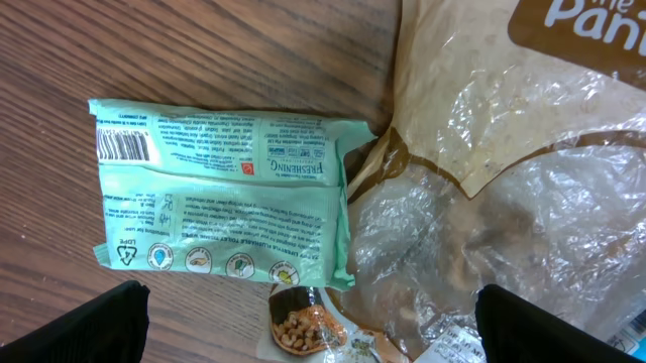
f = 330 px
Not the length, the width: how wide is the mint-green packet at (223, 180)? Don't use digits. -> Sixty-eight millimetres.
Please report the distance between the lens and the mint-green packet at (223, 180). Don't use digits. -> One hundred thirty-three millimetres.
